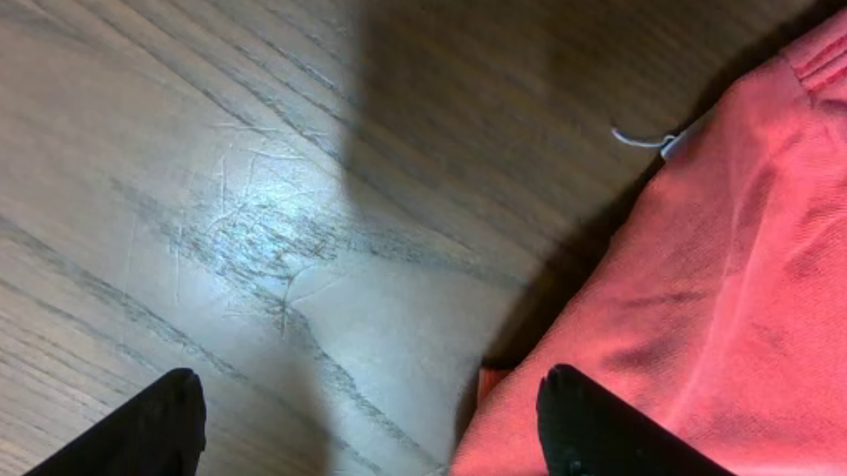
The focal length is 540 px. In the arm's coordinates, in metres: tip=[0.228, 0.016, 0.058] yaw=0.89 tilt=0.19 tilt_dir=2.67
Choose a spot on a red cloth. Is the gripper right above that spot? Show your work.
Red cloth: pixel (728, 322)
Going straight down, the gripper lands at: (377, 252)
Gap right in the image ≈ 0.108 m
Gap up in the image ≈ -0.018 m
Image right, in the arm's axes = (cos(yaw), sin(yaw)) = (cos(0.89), sin(0.89)) = (0.629, 0.777)
Image up, in the arm's axes = (-sin(yaw), cos(yaw)) = (-0.777, 0.629)
Move = gap right × image right + gap up × image up = 0.108 × (0.629, 0.777) + (-0.018) × (-0.777, 0.629) = (0.082, 0.073) m
New position = tip + move = (0.228, 0.016) + (0.082, 0.073) = (0.310, 0.089) m
Distance to move = √(0.082² + 0.073²) = 0.110 m
Lined up (within 0.02 m)? 0.110 ≥ 0.02, so no
